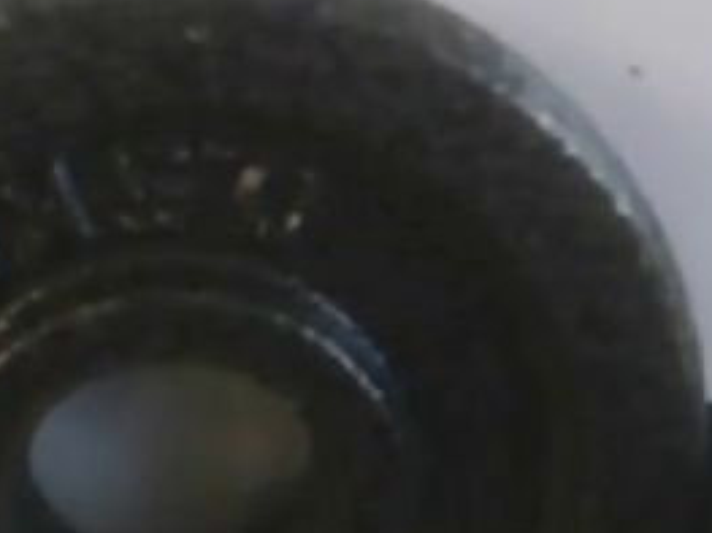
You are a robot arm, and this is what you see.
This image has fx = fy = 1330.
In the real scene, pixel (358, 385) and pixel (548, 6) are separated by 4.0 cm, point to point.
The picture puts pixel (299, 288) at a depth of 10.5 cm.
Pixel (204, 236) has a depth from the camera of 10.3 cm.
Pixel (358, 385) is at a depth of 10.6 cm.
